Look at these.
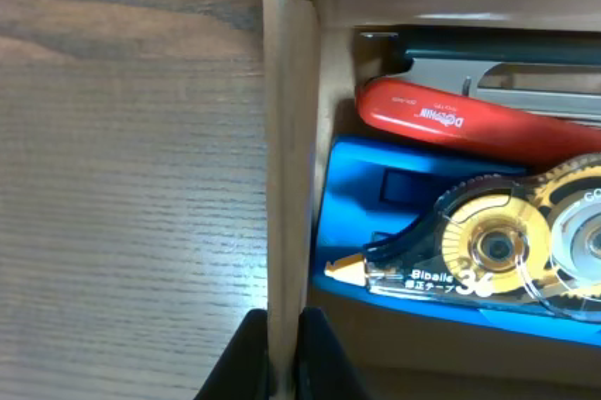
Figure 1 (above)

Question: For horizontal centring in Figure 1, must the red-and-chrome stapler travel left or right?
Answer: left

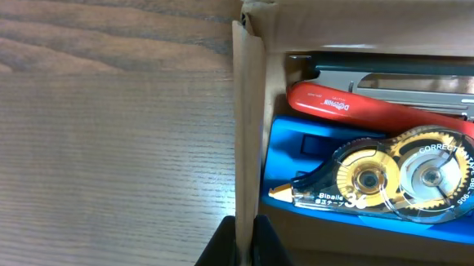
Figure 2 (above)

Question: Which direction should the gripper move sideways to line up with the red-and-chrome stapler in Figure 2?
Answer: right

